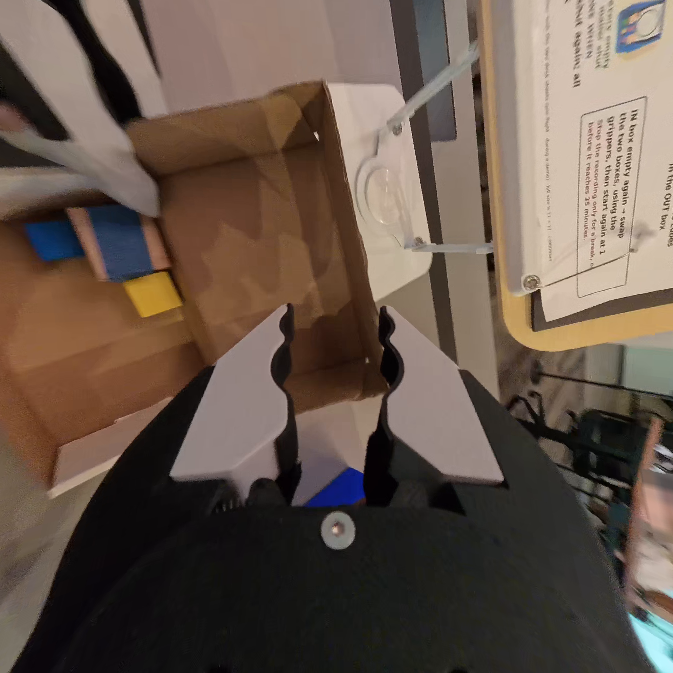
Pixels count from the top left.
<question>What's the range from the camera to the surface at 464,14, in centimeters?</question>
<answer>About 41.2 cm</answer>
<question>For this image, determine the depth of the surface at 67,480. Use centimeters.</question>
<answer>About 15.3 cm</answer>
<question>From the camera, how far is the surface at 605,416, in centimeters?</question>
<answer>About 234.0 cm</answer>
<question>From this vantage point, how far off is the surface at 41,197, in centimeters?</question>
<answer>About 15.0 cm</answer>
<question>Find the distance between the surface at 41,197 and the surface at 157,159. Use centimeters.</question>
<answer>About 6.7 cm</answer>
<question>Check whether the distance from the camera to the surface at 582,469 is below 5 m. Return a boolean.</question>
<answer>True</answer>
